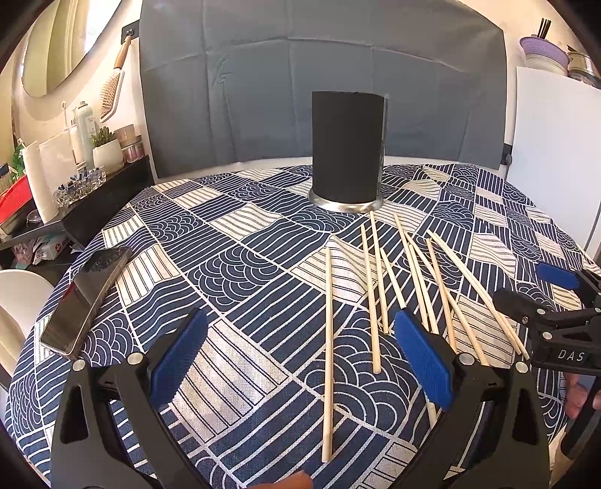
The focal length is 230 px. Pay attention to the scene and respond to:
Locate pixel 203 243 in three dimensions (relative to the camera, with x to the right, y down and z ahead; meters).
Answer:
(-0.113, -0.003, 0.256)

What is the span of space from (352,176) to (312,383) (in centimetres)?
24.7

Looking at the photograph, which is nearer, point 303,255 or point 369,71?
point 303,255

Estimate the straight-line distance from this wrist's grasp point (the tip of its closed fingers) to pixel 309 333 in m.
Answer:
0.04

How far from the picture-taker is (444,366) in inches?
2.42

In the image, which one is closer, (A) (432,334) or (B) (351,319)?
(A) (432,334)

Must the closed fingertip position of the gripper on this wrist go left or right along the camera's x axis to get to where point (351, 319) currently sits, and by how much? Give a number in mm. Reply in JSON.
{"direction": "right", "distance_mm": 40}

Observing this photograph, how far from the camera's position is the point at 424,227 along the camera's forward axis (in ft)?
0.91

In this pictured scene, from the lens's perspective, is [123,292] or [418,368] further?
[123,292]

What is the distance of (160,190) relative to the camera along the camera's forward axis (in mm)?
436

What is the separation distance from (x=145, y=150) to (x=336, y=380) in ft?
2.13

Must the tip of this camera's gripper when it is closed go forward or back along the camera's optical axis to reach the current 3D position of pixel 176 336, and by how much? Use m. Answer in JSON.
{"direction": "back", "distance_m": 0.051}

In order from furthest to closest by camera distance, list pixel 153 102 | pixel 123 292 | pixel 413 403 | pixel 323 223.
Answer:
pixel 153 102, pixel 323 223, pixel 123 292, pixel 413 403

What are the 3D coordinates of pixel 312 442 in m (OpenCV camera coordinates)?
(0.007, 0.108, 0.092)

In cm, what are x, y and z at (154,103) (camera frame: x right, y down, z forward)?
(-36.4, -35.6, 41.3)

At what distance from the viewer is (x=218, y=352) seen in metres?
0.14

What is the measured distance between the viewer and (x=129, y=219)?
32.2cm

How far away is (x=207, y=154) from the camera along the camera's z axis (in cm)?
51.7

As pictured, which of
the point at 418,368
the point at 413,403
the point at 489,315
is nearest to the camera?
the point at 418,368

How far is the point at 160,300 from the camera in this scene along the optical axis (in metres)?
0.18

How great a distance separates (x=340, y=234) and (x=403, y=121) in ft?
1.55

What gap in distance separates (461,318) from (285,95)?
0.54 m

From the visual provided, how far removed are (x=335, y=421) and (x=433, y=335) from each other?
0.247ft

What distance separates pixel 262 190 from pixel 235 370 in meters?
0.31

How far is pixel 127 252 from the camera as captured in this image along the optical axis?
8.85 inches

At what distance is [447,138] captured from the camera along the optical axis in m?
0.55

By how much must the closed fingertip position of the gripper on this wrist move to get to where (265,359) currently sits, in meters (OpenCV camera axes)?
(-0.023, 0.041, 0.009)
